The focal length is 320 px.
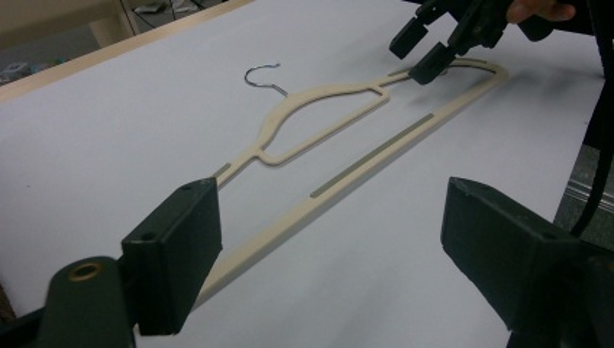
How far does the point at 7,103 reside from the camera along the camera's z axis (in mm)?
341

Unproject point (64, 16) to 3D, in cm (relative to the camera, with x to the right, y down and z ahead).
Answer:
(-101.3, -65.7, 130.2)

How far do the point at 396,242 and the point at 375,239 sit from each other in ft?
0.044

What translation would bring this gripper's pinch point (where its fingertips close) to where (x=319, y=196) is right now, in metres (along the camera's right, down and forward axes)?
(0.000, 0.009, 0.123)

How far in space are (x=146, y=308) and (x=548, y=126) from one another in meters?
0.352

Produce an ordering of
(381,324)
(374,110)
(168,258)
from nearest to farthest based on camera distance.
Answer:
(168,258) → (381,324) → (374,110)

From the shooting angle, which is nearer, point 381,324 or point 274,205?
point 381,324

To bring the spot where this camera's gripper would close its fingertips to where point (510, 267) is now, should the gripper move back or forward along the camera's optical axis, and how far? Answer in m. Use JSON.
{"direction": "back", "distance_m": 0.042}

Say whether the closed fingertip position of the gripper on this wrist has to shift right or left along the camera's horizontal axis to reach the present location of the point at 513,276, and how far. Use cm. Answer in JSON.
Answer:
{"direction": "right", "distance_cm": 3.8}

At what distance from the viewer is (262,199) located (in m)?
0.239

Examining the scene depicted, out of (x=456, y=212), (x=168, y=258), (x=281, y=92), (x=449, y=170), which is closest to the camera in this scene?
(x=168, y=258)

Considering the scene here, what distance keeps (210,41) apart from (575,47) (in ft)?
1.565

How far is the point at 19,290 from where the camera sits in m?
0.193

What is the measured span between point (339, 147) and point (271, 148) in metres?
0.060

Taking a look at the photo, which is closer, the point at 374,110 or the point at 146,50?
the point at 374,110

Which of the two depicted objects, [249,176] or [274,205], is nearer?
[274,205]

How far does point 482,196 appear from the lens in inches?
3.29

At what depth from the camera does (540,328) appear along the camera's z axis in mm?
69

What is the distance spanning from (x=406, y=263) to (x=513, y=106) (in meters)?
0.222

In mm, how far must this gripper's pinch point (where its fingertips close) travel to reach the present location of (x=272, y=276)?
105

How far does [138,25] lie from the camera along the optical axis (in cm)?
154.8

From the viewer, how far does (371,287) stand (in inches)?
7.46

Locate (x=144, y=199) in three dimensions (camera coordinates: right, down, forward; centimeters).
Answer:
(-12.6, 1.9, 24.2)

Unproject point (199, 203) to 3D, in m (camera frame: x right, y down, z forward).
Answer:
(-0.029, 0.008, 0.083)

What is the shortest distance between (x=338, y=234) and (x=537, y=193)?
0.158m

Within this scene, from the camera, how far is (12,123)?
31.4 cm

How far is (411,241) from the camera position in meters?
0.211
